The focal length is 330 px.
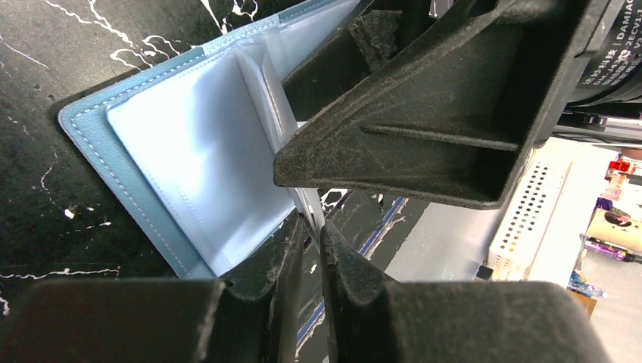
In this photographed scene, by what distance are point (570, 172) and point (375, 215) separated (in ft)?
2.24

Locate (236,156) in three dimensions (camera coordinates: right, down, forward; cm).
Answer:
(-3.8, -1.3, 15.7)

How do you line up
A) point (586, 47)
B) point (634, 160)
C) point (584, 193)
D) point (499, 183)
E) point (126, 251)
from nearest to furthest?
point (586, 47) < point (499, 183) < point (126, 251) < point (584, 193) < point (634, 160)

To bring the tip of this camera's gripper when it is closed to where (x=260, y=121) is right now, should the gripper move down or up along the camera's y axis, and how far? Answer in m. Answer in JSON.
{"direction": "up", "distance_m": 0.049}

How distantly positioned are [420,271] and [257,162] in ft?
1.07

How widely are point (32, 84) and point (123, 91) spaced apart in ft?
0.08

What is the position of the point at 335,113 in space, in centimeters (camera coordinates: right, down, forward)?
(0.7, -2.3, 10.4)

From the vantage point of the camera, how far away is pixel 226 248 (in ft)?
0.56

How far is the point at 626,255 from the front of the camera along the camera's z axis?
8.086ft

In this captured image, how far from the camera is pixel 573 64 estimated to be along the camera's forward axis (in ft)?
0.33

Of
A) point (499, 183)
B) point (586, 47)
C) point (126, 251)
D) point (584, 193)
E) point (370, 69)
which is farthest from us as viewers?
point (584, 193)

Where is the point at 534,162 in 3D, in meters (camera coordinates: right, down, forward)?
(0.515, -0.053, 0.762)

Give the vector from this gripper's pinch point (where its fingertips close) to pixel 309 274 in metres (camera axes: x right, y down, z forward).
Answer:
(-0.002, 0.049, 0.094)

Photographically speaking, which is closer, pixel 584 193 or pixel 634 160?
pixel 584 193

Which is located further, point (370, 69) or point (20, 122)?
point (370, 69)

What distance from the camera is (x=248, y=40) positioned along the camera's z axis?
147mm

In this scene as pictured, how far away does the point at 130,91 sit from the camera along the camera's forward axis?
0.12m

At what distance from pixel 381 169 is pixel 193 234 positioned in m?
0.09

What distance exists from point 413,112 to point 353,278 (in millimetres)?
58

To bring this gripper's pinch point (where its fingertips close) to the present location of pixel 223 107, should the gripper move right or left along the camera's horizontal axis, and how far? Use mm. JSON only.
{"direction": "left", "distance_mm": 38}

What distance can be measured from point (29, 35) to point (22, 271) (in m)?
0.08

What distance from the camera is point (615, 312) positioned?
88.65 inches

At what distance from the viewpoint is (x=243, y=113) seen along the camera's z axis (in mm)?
153

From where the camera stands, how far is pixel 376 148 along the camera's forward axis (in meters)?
0.11

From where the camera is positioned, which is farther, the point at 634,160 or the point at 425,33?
the point at 634,160

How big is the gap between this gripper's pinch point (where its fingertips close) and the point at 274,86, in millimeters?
66

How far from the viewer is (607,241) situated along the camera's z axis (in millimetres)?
2482
